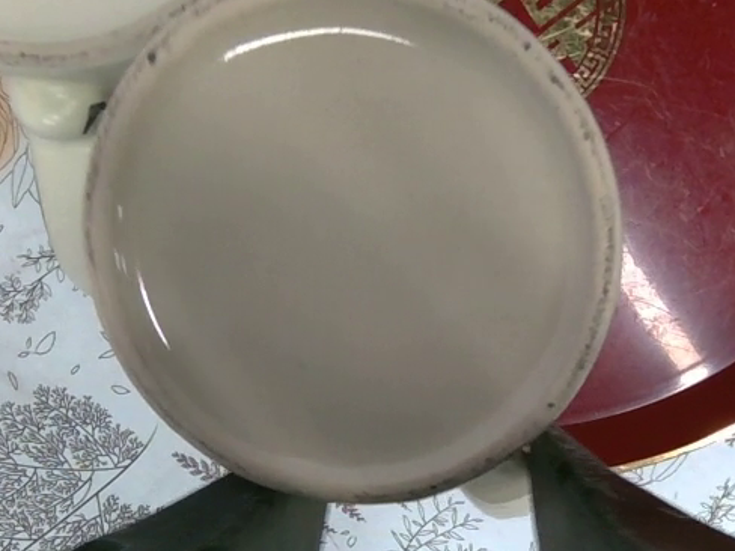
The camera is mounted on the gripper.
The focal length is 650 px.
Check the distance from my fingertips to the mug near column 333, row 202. 7.5 centimeters
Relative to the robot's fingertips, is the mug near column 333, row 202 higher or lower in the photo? higher
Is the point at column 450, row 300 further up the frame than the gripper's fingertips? yes
